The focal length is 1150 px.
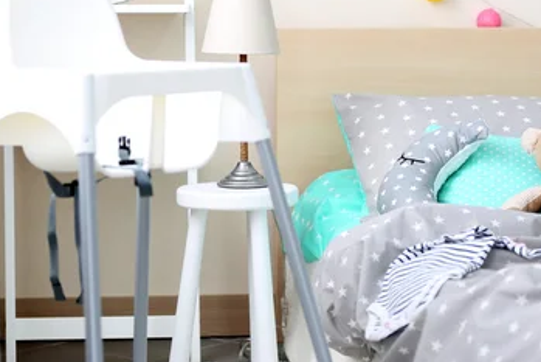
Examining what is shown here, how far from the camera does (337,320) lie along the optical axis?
7.19 feet

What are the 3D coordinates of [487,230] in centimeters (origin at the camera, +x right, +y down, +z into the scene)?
(38, 9, 206)

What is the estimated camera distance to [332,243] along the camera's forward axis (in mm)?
2311

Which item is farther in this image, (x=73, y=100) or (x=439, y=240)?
(x=439, y=240)

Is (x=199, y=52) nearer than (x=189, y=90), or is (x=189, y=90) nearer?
(x=189, y=90)

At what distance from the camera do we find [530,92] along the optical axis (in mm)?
3153

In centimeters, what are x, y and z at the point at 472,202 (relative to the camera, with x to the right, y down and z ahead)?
(44, 5, 255)

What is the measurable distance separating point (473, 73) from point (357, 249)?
1.11 m

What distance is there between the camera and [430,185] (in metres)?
2.55

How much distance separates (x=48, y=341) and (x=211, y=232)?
21.4 inches

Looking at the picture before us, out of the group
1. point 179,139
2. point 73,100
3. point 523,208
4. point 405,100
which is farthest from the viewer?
point 405,100

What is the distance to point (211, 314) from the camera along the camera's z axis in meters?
3.26

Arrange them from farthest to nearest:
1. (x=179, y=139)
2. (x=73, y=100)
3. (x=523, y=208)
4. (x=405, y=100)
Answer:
(x=405, y=100) > (x=523, y=208) > (x=179, y=139) > (x=73, y=100)

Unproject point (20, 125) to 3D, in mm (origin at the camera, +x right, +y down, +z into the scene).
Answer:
(-368, -82, 1692)

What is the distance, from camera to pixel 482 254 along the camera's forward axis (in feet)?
6.33

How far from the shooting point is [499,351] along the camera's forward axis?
1.64 m

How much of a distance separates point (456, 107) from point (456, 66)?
281 mm

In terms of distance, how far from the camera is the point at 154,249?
128 inches

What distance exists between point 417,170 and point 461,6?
0.87 meters

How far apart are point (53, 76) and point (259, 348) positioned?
1.28 metres

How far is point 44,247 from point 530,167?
1.36 meters

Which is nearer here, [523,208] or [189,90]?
[189,90]

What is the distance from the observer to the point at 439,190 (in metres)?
2.64
